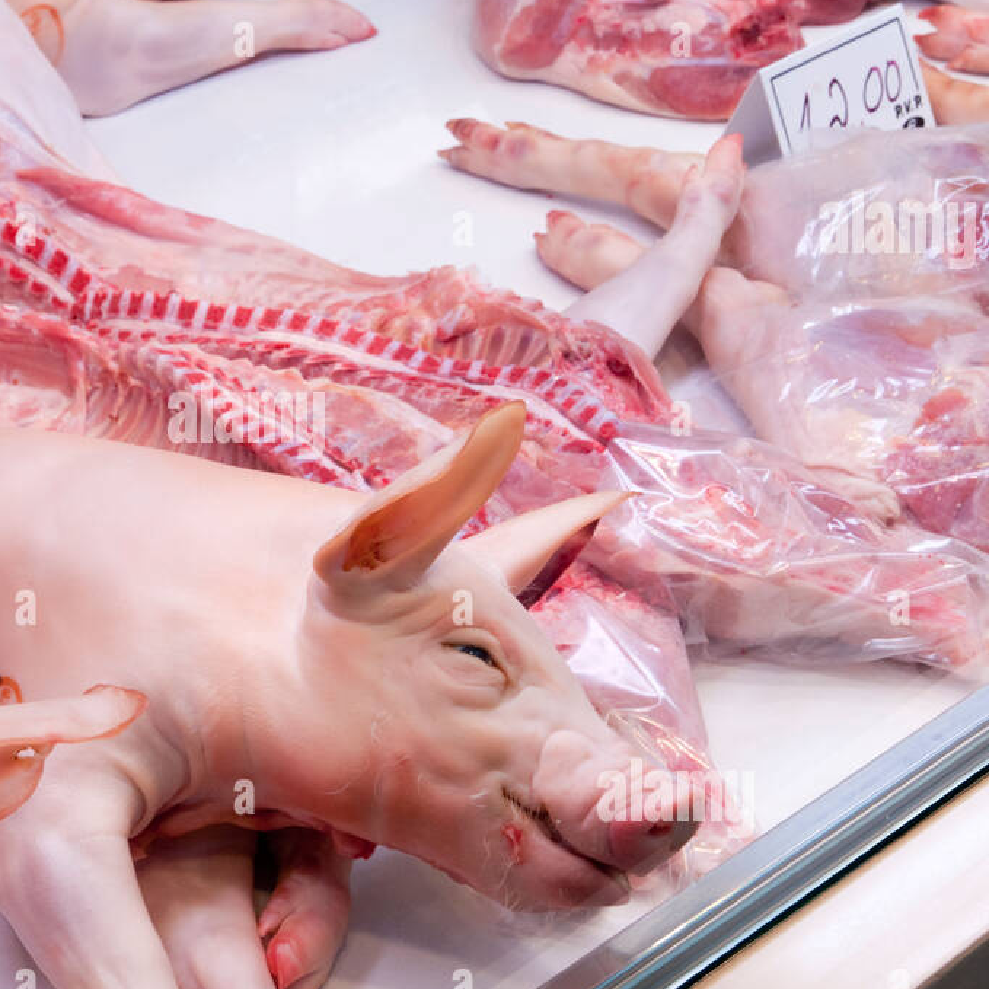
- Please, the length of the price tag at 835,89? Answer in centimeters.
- 10.1 centimeters
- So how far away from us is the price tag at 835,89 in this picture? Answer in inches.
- 51.6 inches
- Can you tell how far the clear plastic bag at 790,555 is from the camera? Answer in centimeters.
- 106.6 centimeters
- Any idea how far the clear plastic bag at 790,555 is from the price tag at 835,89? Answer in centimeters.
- 34.1 centimeters
